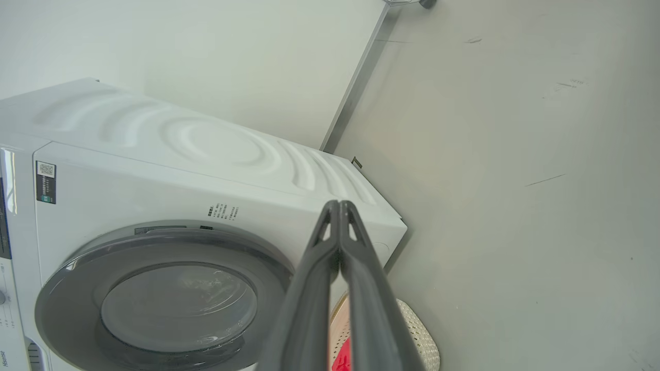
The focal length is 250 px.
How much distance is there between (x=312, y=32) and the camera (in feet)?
2.287

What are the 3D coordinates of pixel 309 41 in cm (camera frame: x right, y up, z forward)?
(-5.1, 39.9, 70.3)

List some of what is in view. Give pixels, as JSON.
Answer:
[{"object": "door", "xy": [165, 298]}]

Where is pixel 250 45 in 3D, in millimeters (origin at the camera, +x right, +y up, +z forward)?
(-206, 370, 667)

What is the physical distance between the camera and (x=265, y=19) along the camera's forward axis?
2.159 ft

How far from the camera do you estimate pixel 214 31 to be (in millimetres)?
635

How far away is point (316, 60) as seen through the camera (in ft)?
2.400

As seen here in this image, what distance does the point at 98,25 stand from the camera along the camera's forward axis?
0.557 meters

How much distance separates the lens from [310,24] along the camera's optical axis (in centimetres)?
68.9

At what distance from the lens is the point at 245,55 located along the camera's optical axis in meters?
0.673

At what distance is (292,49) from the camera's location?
69.8 cm
